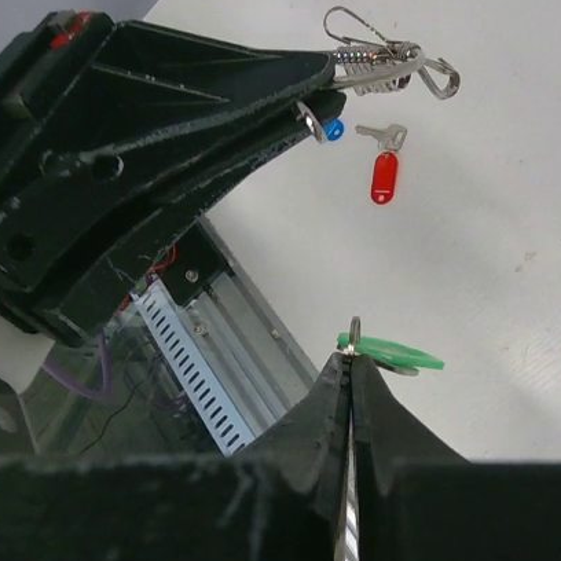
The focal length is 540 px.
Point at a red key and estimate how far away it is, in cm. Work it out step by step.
Position in the image: (387, 162)
Edge pixels: (381, 204), (388, 151)
Apparent size = sqrt((388 - 381)^2 + (204 - 151)^2) = 53 px
True size: about 4.9 cm
Distance from the camera = focal length * true size / apparent size = 540 * 4.9 / 53 = 49.9 cm
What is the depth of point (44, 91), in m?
0.165
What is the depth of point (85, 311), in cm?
17.2
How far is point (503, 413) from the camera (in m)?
0.420
